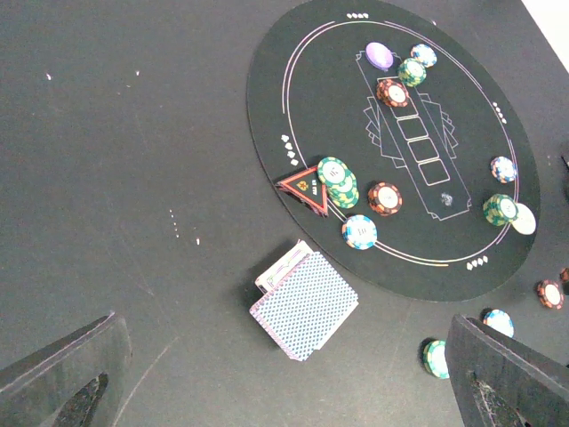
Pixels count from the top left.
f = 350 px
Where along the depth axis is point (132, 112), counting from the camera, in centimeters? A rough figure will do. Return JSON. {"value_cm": 37}
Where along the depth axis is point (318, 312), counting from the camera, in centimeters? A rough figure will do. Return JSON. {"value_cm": 33}
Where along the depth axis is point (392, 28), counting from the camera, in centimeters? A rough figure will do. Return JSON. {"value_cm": 56}
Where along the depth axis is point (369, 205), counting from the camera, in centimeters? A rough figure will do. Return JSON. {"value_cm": 43}
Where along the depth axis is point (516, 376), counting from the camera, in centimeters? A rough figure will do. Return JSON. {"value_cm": 7}
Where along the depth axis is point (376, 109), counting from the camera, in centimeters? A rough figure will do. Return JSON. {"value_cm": 49}
